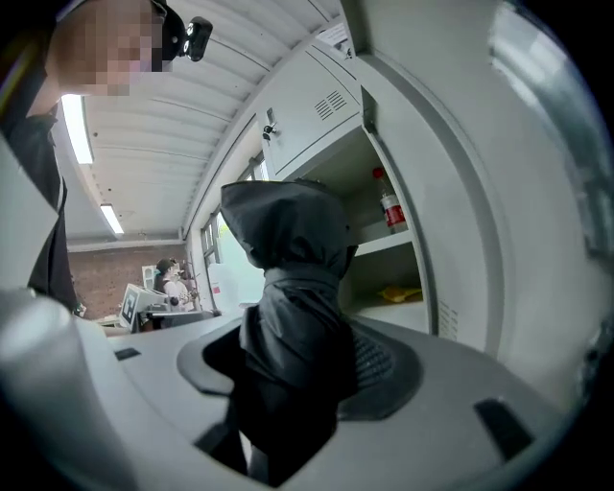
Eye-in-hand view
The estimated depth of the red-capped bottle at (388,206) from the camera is 40cm.
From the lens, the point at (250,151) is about 160cm away.
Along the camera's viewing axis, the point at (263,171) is 174cm out.
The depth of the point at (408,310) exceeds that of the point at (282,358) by 27cm.
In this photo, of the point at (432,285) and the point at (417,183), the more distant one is the point at (432,285).
